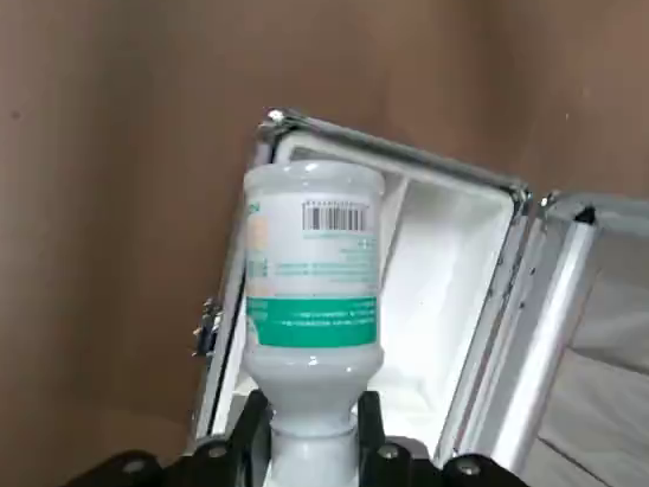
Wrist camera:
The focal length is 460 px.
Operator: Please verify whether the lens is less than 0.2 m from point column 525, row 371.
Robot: no
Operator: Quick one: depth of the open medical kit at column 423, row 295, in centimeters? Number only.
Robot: 30.5
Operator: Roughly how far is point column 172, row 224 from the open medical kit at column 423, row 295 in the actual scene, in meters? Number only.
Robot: 0.189
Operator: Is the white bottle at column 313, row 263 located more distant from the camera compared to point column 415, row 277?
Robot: no
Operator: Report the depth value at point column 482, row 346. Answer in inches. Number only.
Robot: 10.9
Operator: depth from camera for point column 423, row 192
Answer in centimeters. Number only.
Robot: 29.1
